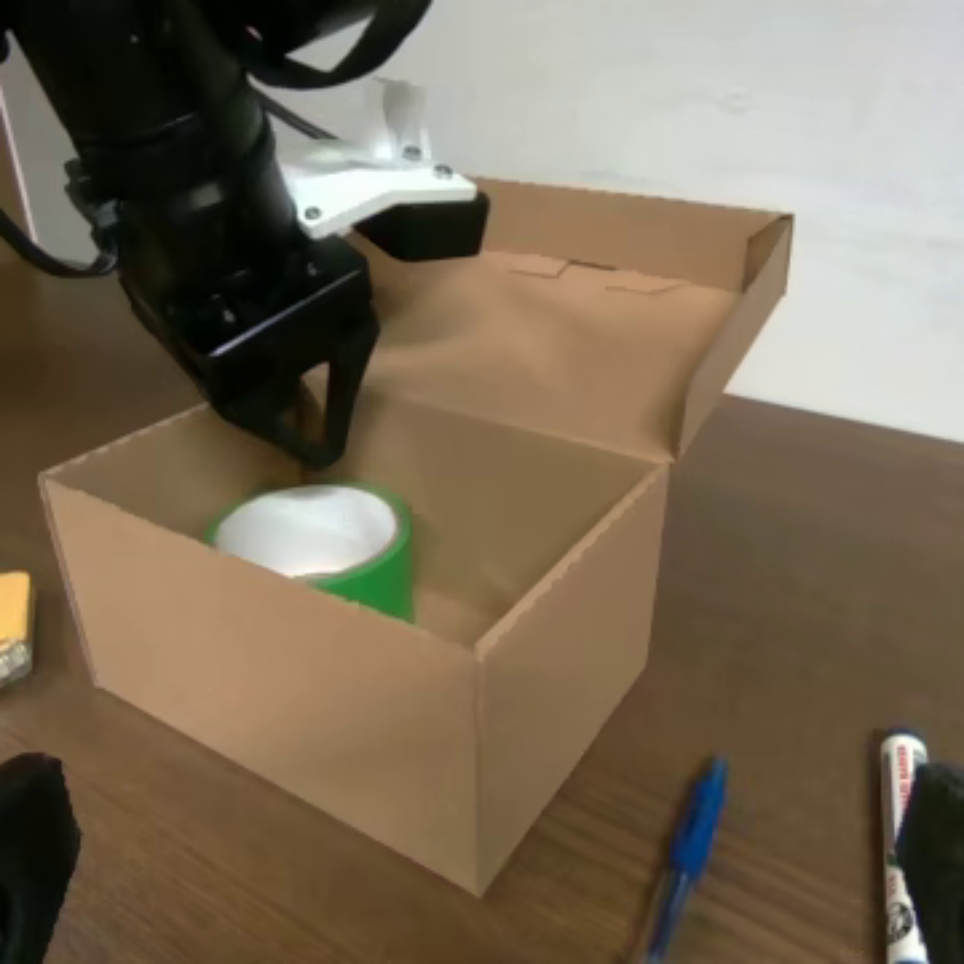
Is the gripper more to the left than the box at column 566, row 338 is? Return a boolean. true
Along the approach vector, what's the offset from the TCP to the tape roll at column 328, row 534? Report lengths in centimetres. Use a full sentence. The forward distance from the fingertips along the approach axis to the tape roll at column 328, row 534 is 25.7 centimetres.
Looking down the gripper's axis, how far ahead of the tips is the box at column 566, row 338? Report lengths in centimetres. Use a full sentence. The fingertips would draw level with the box at column 566, row 338 after a forward move of 32.3 centimetres.
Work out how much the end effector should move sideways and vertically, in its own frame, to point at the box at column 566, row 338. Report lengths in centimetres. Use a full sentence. In the gripper's frame, pointing the fingers straight at the box at column 566, row 338 calls for a shift of 3.3 centimetres right and 3.7 centimetres down.
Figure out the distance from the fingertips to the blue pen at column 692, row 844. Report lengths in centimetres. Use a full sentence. The gap between the jaw tips and the blue pen at column 692, row 844 is about 22.2 centimetres.
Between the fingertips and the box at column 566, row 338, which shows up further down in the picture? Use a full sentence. The fingertips are further down in the picture.
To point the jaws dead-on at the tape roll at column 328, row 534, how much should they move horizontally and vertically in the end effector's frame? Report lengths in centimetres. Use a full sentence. To line the gripper up with the tape roll at column 328, row 534 in its own frame, it should move 7.1 centimetres left and 10.5 centimetres down.
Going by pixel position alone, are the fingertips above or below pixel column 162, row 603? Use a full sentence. The fingertips appear below pixel column 162, row 603 in the camera image.
